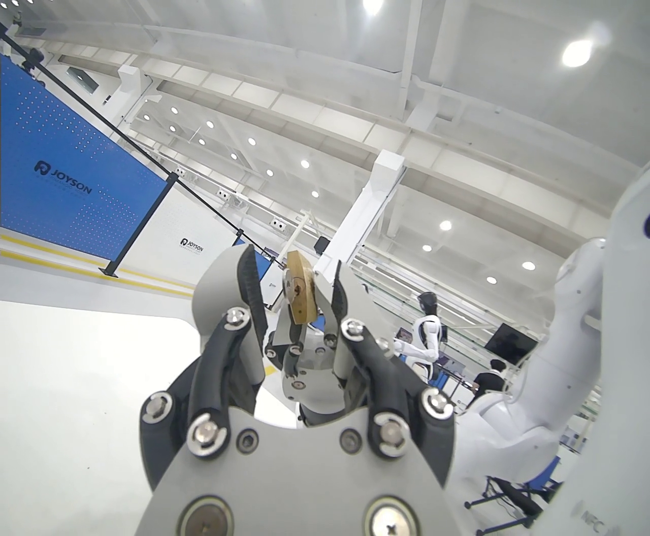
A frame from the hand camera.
distance camera the blue panel seen at (67, 202)
No need to be exact.
Measured from the camera, the blue panel seen at (67, 202) is 1.6 m away.
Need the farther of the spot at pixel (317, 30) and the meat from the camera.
The camera can't see the meat from here.
Where in the image can you see the lock?
(300, 299)
